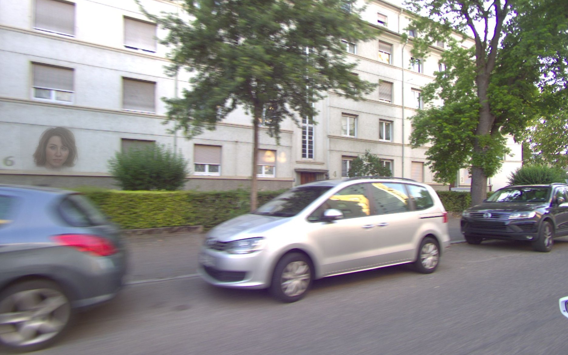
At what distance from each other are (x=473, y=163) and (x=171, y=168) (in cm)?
1435

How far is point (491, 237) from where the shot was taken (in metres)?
8.00

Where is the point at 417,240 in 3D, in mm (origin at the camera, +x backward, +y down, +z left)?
(-5387, 1084, -2415)

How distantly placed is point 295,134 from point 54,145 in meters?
13.0

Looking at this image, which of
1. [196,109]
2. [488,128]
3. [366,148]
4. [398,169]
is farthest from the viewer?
[398,169]

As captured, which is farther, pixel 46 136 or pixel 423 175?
pixel 423 175

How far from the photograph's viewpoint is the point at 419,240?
5.44 m

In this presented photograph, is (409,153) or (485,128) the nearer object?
(485,128)

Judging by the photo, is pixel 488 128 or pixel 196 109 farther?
pixel 488 128

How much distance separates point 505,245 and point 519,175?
25.8m

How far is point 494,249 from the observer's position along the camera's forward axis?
25.1 ft

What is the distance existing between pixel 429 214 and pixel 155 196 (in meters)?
7.39

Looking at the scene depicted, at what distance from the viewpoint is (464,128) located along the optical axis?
581 inches

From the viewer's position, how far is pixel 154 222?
8.99 m

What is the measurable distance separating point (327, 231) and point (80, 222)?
119 inches

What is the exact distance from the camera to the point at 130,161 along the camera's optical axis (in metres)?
11.1

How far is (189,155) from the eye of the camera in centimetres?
1651

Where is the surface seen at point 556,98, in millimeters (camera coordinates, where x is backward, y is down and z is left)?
(-14861, -3779, -13497)

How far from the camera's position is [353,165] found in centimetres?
1920

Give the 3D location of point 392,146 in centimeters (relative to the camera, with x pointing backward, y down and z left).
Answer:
(-2409, -242, -872)

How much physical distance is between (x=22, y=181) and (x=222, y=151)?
9.09 meters

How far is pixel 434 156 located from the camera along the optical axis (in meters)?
17.5

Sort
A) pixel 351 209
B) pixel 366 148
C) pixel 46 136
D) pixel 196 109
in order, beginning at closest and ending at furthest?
pixel 351 209 < pixel 196 109 < pixel 46 136 < pixel 366 148
